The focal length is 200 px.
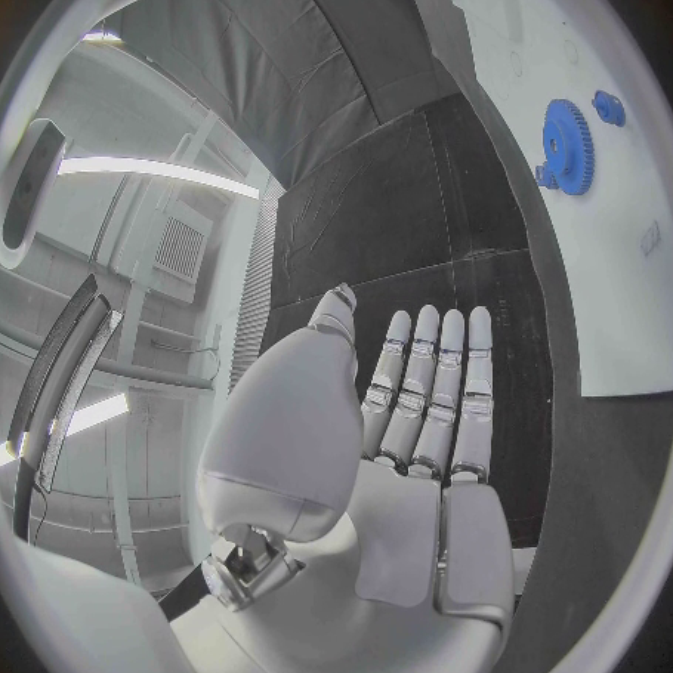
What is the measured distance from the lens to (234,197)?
7.758 feet

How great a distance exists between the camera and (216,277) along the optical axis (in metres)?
2.009

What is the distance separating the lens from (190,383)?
4.411ft

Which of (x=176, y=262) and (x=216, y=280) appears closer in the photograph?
(x=176, y=262)

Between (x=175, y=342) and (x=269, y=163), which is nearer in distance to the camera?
(x=269, y=163)

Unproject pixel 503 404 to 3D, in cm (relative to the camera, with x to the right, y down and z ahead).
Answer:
(47.2, 15.1, 44.7)

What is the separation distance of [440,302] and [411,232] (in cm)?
25.5

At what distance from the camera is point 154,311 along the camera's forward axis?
1.659m

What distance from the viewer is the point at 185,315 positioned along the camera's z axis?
1.969 m

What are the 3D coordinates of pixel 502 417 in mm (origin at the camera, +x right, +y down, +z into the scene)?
(465, 180, 440)

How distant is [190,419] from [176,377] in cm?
61.4

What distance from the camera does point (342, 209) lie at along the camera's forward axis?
94.5 centimetres

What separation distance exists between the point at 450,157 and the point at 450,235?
30.1 cm

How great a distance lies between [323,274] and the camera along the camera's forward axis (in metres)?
0.962

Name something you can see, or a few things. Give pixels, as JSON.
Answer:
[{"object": "gear", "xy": [565, 138]}]

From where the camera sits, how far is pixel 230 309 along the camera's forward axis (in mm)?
1589

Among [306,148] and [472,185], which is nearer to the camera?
[472,185]

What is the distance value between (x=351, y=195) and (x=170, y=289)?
1829 millimetres
